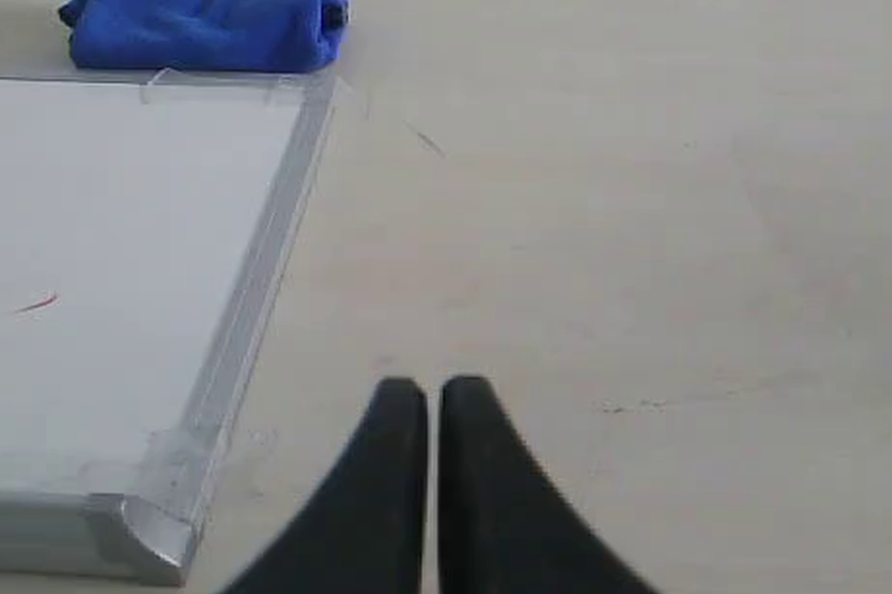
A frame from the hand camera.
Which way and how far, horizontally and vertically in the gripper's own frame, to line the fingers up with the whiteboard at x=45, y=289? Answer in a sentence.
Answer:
In gripper coordinates, pointing the fingers straight at the whiteboard at x=45, y=289 calls for a shift of 16.3 centimetres left and 10.6 centimetres down.
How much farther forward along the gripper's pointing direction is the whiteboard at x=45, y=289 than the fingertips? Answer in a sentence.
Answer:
Measured along the approach axis, the fingertips are short of the whiteboard at x=45, y=289 by 25.9 centimetres.
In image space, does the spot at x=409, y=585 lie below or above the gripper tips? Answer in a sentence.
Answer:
In the frame, the spot at x=409, y=585 is below the gripper tips.
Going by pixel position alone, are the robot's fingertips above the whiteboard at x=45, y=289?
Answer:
No.
